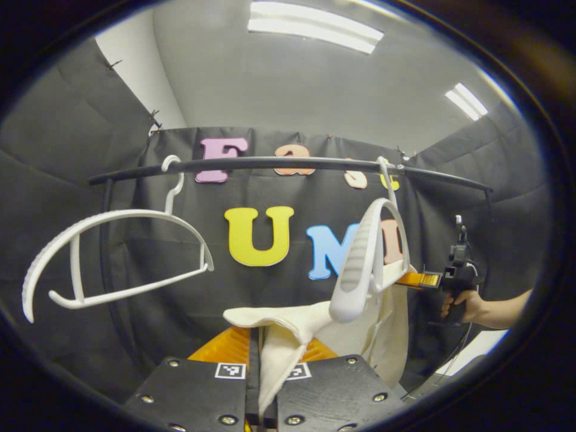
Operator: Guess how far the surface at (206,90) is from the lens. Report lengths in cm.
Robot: 170.3 centimetres
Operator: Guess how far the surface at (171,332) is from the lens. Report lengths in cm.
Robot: 60.3 centimetres
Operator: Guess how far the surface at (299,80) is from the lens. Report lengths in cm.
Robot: 162.8 centimetres
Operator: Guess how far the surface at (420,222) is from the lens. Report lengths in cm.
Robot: 98.0 centimetres
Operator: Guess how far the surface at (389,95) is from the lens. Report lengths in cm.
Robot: 153.6 centimetres
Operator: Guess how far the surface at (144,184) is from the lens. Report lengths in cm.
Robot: 80.9 centimetres
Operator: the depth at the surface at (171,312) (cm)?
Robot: 63.6 centimetres
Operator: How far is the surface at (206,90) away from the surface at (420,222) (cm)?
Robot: 260.5 centimetres
